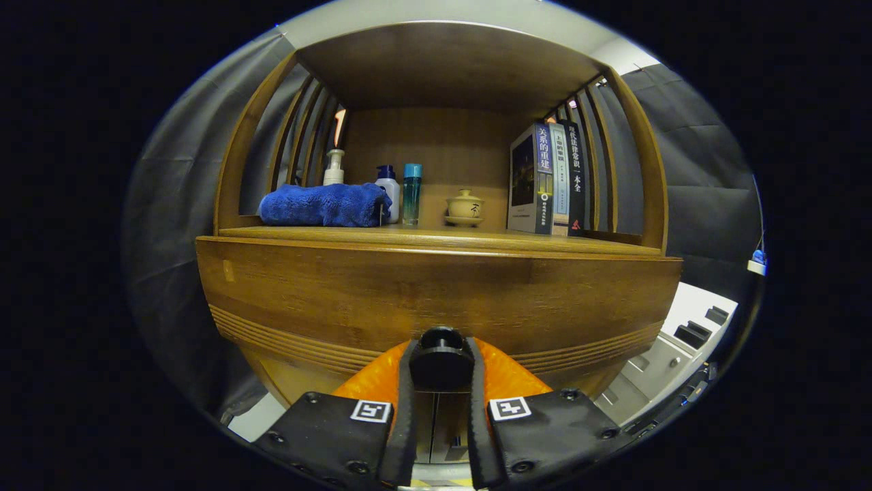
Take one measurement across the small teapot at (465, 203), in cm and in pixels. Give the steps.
Actual span ≈ 7.3 cm
Edges: (447, 203), (482, 203)
Span in pixels = 482 − 447 = 35 px
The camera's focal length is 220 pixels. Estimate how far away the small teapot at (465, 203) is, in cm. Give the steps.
Depth = focal length × actual span / span in pixels = 220 × 7.3 / 35 = 45.9 cm
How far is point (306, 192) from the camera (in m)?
0.239
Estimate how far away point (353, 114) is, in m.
0.488
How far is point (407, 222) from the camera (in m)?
0.472
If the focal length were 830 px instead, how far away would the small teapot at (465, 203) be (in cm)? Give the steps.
Depth = focal length × actual span / span in pixels = 830 × 7.3 / 35 = 173.1 cm
